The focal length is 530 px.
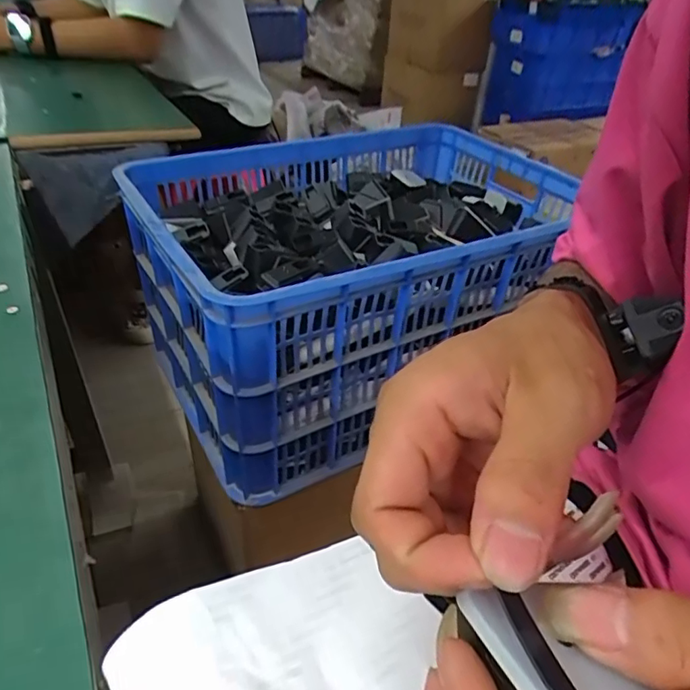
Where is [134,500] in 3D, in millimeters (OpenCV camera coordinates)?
(-437, 324, 1109)

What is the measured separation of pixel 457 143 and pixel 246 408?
24.91 inches

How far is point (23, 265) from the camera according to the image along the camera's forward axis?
0.439m

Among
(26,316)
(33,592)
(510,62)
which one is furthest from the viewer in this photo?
(510,62)

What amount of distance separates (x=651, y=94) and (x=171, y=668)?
333 mm

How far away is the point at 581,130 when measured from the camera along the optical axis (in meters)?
2.497

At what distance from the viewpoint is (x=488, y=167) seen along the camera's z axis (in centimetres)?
88.6

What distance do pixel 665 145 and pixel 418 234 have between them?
45.8 cm

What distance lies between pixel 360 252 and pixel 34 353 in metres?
0.425

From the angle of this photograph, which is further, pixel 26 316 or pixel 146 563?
pixel 146 563

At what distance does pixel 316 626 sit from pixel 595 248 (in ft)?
0.907

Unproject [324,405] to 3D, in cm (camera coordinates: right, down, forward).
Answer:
(-2.4, 7.1, 62.9)

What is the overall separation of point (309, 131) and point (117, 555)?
147.4cm

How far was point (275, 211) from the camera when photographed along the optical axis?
0.712 m

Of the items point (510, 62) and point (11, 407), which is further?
point (510, 62)

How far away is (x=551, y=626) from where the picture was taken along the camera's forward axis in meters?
0.141

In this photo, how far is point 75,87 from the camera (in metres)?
0.945

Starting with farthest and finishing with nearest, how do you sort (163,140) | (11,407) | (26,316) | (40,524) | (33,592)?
(163,140), (26,316), (11,407), (40,524), (33,592)

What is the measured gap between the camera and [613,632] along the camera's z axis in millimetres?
134

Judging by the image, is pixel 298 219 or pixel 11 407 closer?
pixel 11 407

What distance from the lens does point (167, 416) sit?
136.8 cm

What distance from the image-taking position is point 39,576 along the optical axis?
0.233m

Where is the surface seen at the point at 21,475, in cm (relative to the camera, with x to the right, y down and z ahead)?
(-16.7, 6.8, 27.6)
